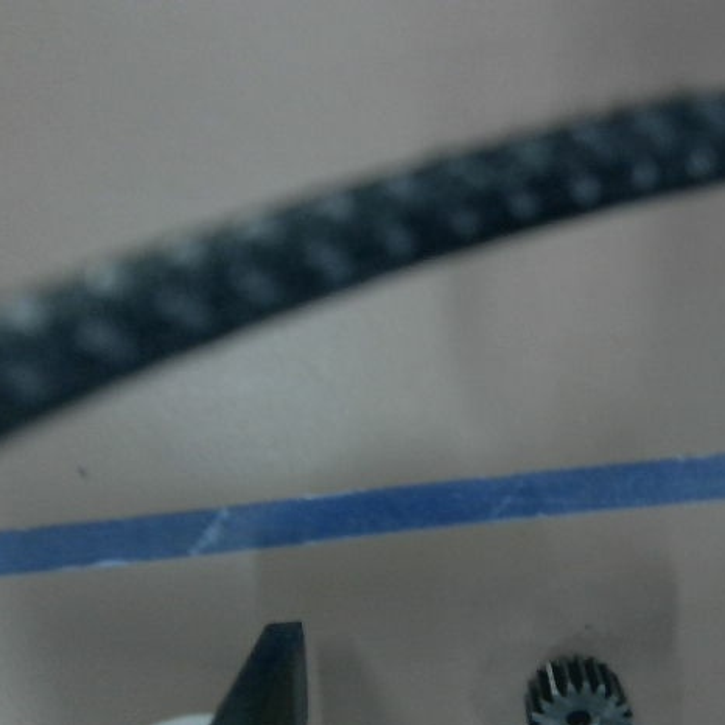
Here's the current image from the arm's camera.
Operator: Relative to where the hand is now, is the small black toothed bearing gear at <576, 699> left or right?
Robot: right
